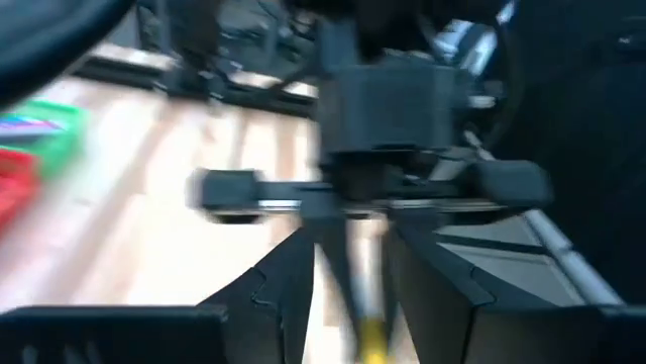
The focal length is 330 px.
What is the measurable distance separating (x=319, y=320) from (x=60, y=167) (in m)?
0.408

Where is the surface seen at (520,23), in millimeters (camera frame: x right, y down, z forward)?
(1341, -1107, 2221)

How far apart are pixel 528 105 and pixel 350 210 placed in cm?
257.9

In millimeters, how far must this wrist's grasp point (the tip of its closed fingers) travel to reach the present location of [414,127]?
51

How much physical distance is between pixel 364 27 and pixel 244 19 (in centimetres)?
333.7

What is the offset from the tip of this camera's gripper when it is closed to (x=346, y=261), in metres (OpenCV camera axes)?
(0.001, 0.019, 0.055)

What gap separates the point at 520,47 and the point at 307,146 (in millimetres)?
2263

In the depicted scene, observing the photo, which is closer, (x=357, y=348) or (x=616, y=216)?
(x=357, y=348)

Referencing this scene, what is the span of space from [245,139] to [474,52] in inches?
78.73

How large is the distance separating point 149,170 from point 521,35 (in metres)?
2.555

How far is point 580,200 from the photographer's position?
189.3 centimetres

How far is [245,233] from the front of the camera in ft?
1.439

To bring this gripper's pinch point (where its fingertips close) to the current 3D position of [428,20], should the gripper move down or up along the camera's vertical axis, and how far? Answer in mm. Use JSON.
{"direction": "up", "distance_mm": 101}

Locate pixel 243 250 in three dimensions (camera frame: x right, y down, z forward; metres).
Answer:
(-0.104, 0.083, 0.416)

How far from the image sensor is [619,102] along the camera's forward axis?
170.5 cm

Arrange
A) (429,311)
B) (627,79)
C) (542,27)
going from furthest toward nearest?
(542,27) → (627,79) → (429,311)

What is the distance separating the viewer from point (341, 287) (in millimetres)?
165

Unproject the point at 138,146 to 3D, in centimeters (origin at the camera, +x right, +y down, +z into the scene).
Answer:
(-29.8, -6.2, 52.0)

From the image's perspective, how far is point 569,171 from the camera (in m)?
1.965

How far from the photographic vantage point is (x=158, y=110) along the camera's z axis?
0.608m

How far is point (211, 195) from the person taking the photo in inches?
6.23

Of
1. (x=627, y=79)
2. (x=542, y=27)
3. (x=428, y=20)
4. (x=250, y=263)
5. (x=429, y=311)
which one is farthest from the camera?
(x=542, y=27)

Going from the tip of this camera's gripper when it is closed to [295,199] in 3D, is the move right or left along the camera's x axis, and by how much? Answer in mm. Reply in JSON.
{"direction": "left", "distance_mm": 26}

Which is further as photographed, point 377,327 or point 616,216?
point 616,216

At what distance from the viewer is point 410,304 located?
0.294 ft

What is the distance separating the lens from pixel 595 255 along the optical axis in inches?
71.20

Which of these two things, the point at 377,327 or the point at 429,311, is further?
the point at 377,327
